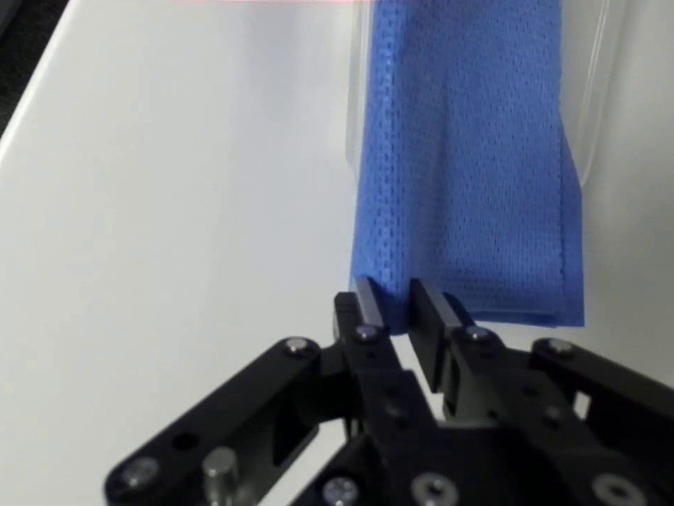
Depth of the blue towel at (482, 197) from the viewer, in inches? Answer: 8.2 in.
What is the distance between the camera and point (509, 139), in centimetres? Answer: 21.4 cm.
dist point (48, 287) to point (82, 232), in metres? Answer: 0.030 m.
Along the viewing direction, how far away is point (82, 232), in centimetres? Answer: 22.7 cm.
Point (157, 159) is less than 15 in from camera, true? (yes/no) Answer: Yes.
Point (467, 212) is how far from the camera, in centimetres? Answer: 20.6 cm.
